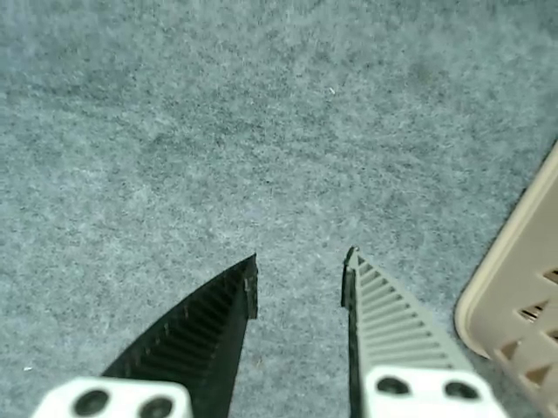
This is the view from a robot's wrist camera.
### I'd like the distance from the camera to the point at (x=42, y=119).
0.159 m.

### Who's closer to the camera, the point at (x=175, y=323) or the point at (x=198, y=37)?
The point at (x=175, y=323).

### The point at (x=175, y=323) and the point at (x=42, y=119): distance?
0.114 m.

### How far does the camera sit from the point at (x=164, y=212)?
0.165 m.

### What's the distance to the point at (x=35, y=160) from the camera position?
0.162 m.

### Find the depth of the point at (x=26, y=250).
0.168 m.

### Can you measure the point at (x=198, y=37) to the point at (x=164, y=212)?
0.071 m.

